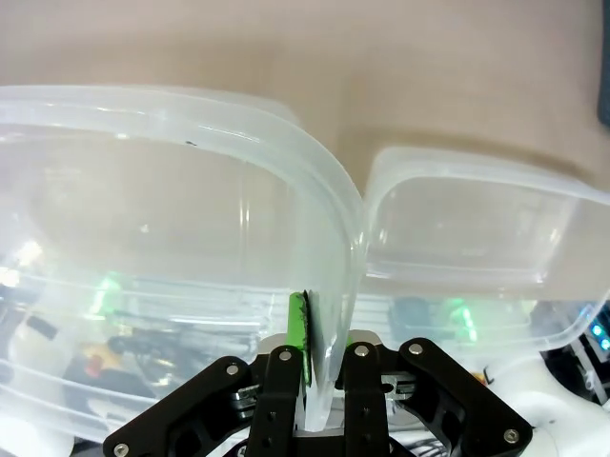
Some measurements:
Is the basket at pixel (172,182) at a shallower depth than the point at (543,387)?
A. No
B. Yes
=> B
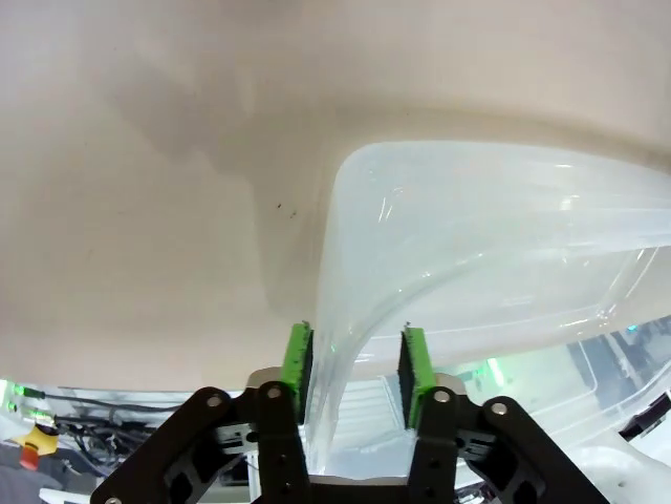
Is the point at (290,97) at a shallower depth than the basket at pixel (473,209)?
A. No
B. Yes
=> B
